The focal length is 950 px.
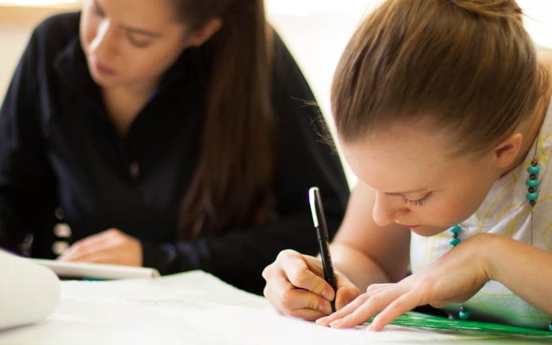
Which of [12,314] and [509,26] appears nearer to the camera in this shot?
[12,314]

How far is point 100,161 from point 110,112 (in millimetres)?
93

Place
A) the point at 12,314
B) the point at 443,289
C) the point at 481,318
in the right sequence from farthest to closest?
the point at 481,318, the point at 443,289, the point at 12,314

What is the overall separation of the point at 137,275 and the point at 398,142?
0.43 metres

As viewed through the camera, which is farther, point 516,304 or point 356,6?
point 356,6

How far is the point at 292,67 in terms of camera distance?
1.69m

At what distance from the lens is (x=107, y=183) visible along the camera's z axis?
1.65 meters

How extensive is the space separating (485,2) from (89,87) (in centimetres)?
91

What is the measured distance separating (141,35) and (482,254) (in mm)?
806

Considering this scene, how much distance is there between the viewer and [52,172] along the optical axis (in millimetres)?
1740

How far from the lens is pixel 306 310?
969 mm

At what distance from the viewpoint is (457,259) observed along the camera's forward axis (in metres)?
0.92

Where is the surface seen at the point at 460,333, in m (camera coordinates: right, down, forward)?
(0.18, 0.15, 0.90)

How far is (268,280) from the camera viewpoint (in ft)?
3.42

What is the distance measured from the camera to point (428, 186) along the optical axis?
0.93 meters

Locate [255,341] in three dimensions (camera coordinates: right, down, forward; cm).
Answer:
(-2, 14, 79)

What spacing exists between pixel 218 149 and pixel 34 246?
408 millimetres

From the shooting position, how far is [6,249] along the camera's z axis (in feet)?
5.13

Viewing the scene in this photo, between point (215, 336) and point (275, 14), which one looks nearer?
point (215, 336)

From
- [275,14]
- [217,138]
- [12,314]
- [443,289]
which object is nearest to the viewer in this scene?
[12,314]

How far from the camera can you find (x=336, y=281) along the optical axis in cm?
104

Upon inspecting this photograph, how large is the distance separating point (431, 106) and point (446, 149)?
48 mm

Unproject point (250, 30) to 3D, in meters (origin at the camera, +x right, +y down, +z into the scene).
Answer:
(-0.04, -0.24, 1.63)
